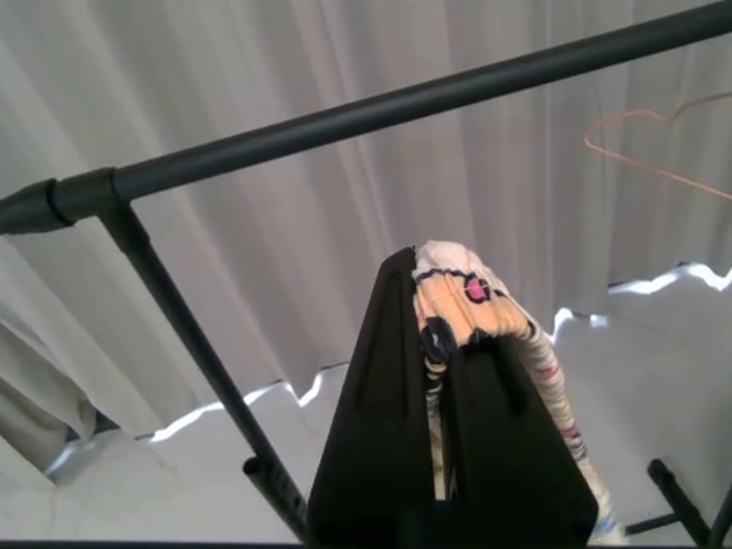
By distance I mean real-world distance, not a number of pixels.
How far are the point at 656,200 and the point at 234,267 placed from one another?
1190 millimetres

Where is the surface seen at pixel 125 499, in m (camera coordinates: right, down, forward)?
(-0.704, 0.662, 1.466)

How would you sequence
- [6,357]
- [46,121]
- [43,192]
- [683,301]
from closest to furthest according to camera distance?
[43,192], [46,121], [6,357], [683,301]

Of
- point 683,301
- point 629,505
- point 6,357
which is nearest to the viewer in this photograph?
point 629,505

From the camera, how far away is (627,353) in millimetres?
1468

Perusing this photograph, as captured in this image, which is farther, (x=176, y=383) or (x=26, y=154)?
(x=176, y=383)

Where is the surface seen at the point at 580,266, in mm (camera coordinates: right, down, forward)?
(647, -25, 1484)

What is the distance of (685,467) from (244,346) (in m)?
1.22

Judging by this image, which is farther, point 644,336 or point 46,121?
point 644,336

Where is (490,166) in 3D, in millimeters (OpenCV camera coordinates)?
(318, -273, 1262)

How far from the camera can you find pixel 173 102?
104.0 cm

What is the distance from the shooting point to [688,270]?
1.62 meters

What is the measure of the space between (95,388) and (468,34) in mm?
1366

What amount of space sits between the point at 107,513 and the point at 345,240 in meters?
1.05

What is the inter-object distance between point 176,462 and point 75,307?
57.0 centimetres

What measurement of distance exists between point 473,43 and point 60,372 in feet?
4.75

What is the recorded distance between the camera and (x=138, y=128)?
3.453 feet

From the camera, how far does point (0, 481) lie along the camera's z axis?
1.60 metres

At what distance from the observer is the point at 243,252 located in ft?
4.25

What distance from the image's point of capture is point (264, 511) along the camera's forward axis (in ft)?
4.41

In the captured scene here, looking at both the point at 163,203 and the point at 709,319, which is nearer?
the point at 163,203

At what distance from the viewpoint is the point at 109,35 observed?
3.075ft

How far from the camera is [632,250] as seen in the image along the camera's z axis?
152.1 cm
